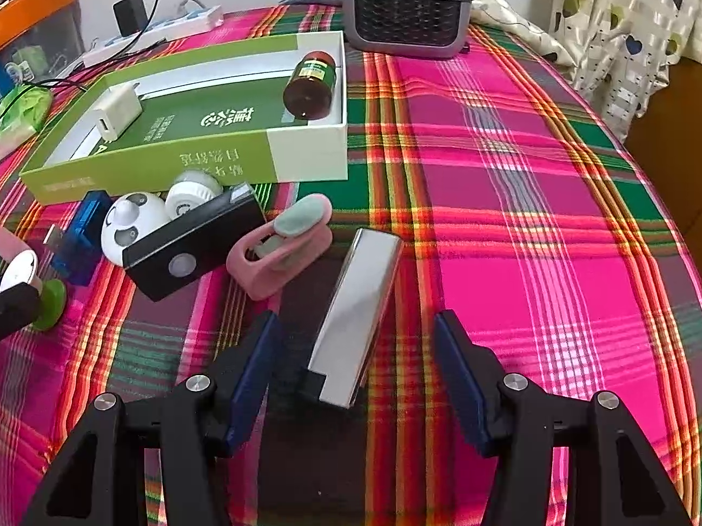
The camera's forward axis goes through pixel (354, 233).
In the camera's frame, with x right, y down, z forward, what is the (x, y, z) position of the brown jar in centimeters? -2.8, -8.6, 19.2
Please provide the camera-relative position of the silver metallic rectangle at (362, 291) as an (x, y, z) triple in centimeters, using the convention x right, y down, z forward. 0.4, 2.2, 12.4
